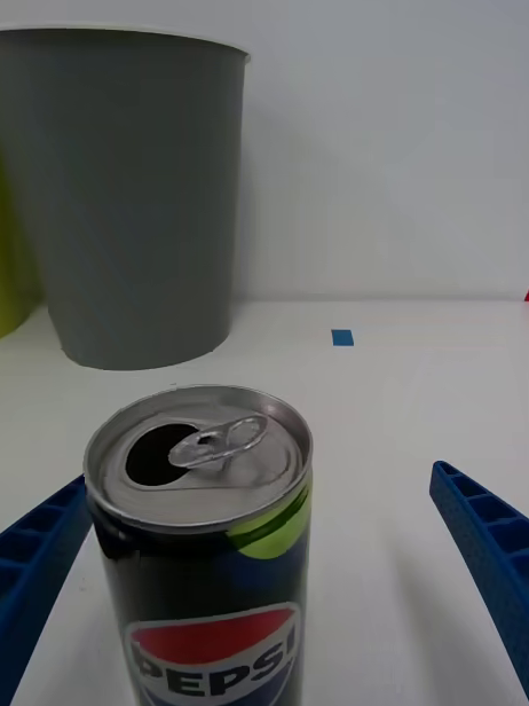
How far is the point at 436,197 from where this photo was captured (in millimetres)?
470

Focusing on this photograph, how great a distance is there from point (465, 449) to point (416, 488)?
52 millimetres

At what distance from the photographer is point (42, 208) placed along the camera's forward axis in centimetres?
30.9

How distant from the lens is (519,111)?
43.3 centimetres

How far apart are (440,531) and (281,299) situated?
350mm

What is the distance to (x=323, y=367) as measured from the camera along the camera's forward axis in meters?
0.368

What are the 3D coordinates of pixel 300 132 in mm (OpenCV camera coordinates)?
(36, -220, 445)

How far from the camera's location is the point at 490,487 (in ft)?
0.778

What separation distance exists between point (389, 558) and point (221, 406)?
0.125 m

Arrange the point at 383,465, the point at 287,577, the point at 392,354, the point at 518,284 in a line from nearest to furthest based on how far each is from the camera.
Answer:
the point at 287,577
the point at 383,465
the point at 392,354
the point at 518,284

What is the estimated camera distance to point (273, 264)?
1.655 feet

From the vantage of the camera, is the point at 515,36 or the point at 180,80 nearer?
the point at 180,80

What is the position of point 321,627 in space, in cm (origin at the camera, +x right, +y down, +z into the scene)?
(2.1, 10.3, 16.9)

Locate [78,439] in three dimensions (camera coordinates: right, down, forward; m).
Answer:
(-0.116, 0.054, 0.279)

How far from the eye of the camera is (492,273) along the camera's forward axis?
50.3 cm

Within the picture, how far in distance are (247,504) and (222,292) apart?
0.317 meters

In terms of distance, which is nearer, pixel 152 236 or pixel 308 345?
pixel 152 236

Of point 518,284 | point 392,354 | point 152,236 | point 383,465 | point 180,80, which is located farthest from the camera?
point 518,284

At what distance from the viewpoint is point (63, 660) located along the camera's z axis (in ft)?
0.516

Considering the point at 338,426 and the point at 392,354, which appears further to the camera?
the point at 392,354

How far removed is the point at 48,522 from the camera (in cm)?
11.9

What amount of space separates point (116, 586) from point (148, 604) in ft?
0.033
